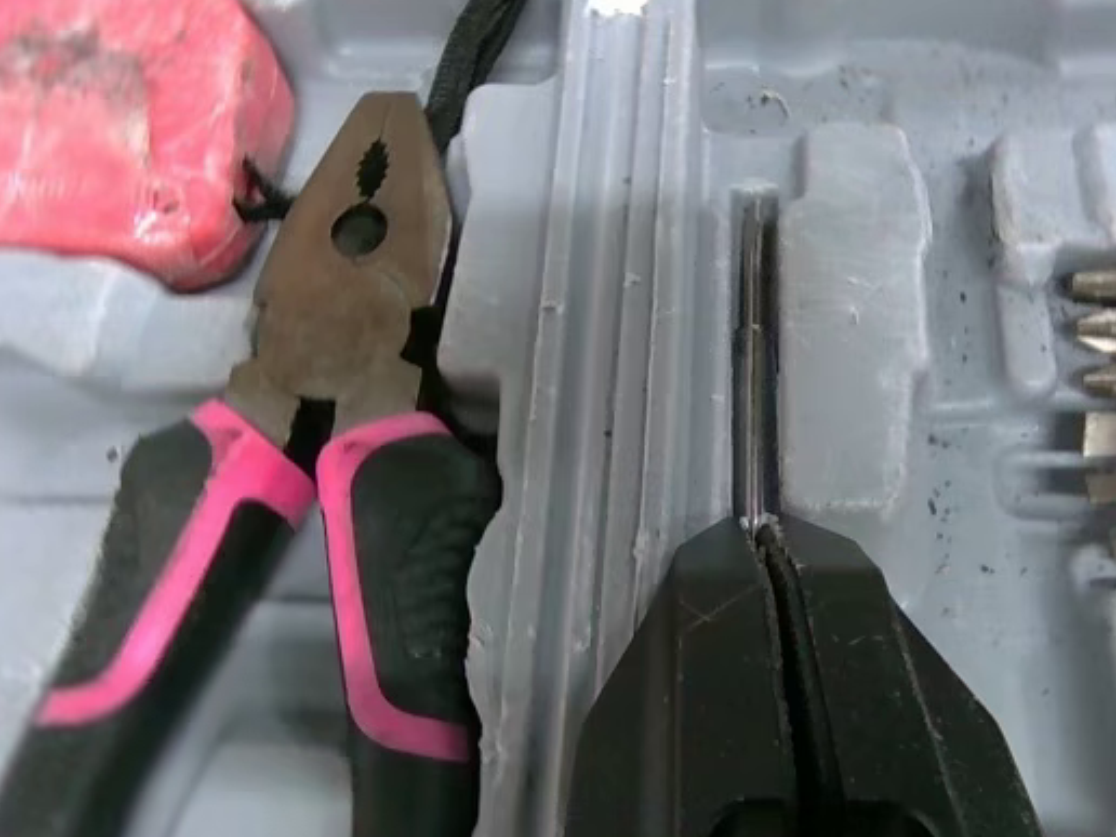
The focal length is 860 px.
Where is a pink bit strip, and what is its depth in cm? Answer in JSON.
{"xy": [249, 470], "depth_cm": 10.9}
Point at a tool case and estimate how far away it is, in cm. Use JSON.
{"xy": [970, 133], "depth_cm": 13.6}
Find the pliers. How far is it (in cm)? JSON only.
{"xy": [321, 414], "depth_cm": 11.7}
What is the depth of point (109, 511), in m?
0.116
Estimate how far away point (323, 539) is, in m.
0.116
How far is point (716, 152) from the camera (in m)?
0.132
